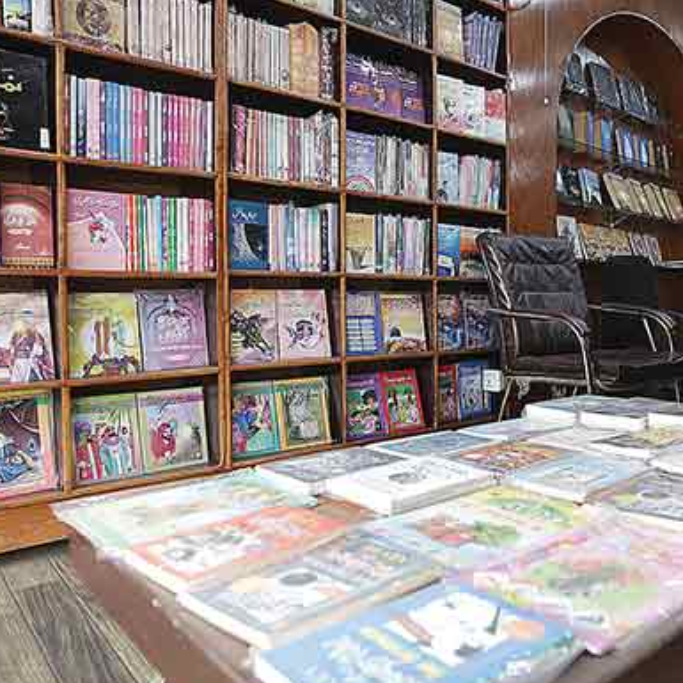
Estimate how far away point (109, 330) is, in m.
2.104
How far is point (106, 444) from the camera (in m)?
2.082
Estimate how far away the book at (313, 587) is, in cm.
67.5
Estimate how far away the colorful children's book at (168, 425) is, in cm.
223.6
